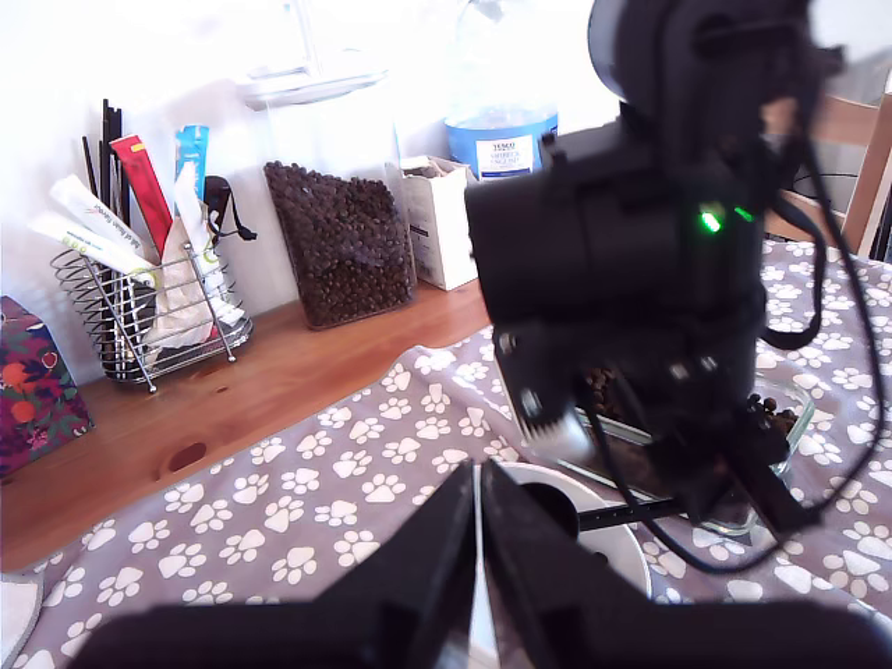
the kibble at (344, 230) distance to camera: 70.8 centimeters.
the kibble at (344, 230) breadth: 13.2 centimeters.
